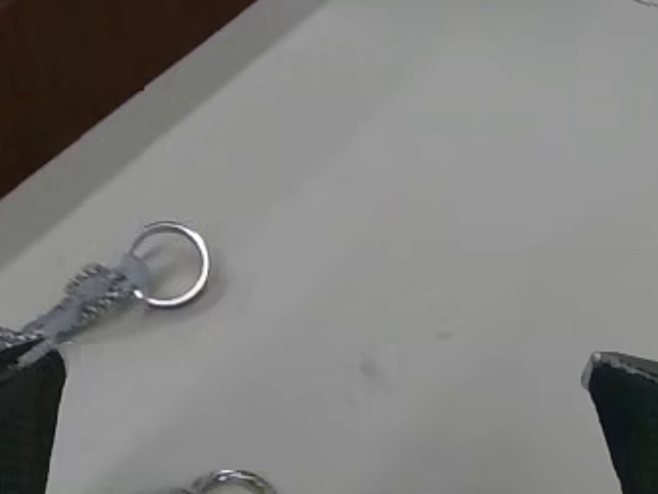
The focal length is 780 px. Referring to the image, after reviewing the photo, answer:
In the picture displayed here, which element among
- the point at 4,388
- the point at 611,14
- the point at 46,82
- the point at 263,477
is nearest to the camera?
the point at 4,388

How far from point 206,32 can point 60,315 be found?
12.3 cm

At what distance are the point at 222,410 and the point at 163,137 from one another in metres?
0.099

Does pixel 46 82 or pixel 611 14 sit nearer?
pixel 46 82

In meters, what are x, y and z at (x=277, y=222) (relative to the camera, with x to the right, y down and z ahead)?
(-0.015, -0.006, 0.217)

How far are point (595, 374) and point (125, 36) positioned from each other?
0.601 ft

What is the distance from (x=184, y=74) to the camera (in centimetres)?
25.9

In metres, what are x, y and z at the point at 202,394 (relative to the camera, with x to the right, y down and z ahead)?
(-0.030, 0.035, 0.179)

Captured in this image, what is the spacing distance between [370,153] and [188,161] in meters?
0.055

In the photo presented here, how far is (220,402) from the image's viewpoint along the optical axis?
0.178 meters

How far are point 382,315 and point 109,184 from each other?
0.091 m

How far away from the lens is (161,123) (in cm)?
24.3

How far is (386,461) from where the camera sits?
0.545ft

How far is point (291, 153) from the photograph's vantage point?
237 mm

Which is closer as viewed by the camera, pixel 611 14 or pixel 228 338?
pixel 228 338

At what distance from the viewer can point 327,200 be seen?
0.223 metres

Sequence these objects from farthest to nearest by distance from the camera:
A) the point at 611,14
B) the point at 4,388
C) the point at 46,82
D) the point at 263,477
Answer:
the point at 611,14, the point at 46,82, the point at 263,477, the point at 4,388

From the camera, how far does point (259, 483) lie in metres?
0.163

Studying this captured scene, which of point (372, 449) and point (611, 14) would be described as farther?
point (611, 14)

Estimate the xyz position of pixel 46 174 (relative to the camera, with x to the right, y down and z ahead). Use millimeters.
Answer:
(-84, -21, 227)

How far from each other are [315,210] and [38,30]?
89mm

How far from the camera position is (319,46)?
273 millimetres

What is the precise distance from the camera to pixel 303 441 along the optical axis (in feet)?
0.559
